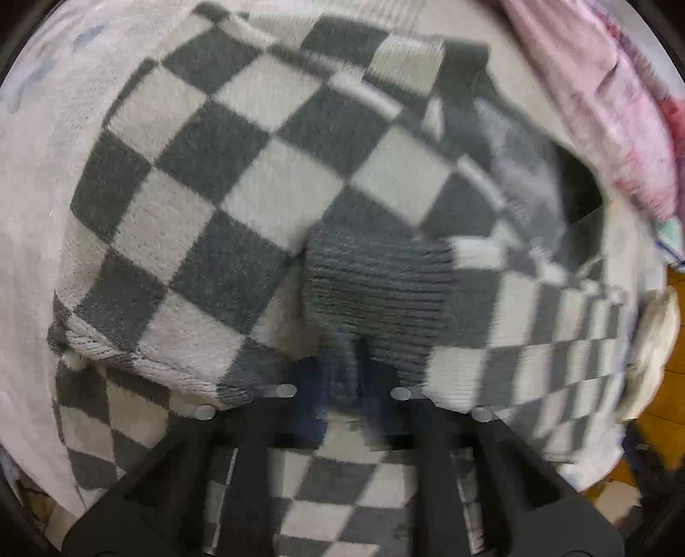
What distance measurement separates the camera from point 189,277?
11.3cm

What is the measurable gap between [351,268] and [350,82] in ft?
0.392

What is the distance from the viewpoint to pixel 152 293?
10.8 centimetres

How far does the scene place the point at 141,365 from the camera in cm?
10.3

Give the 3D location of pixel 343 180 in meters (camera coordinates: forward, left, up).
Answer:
(0.133, 0.000, 0.051)

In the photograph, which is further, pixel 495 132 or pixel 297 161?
pixel 495 132

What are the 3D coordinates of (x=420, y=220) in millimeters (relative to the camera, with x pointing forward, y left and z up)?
(143, -44, 32)

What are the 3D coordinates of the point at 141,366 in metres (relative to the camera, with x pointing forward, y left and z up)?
(0.103, 0.108, -0.048)

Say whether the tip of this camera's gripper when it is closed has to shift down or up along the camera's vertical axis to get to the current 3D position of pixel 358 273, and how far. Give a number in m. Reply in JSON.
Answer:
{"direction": "up", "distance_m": 0.037}

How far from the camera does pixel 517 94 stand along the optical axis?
179 millimetres

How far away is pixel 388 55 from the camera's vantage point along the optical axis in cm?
13.6

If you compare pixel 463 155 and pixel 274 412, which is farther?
pixel 463 155

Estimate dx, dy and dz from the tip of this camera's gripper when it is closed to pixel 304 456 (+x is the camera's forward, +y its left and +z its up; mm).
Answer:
(2, 24, -76)

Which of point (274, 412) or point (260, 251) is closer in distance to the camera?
point (274, 412)

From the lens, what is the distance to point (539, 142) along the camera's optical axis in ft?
0.587

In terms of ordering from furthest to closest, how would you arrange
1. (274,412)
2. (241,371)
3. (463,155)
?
(463,155) > (241,371) > (274,412)

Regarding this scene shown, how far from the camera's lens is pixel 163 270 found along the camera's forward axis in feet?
0.359

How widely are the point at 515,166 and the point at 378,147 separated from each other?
12.6 centimetres

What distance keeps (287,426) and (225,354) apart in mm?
65

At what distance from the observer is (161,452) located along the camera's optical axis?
0.047 metres

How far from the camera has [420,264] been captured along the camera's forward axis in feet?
0.397

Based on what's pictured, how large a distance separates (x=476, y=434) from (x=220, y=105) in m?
0.190

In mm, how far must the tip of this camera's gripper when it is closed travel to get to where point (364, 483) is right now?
113

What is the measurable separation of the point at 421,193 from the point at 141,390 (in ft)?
0.670

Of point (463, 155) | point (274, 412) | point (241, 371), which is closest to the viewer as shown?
point (274, 412)

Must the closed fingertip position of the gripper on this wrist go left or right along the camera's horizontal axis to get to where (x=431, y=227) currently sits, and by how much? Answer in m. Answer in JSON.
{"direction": "right", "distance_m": 0.051}

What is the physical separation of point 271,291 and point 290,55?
0.494ft
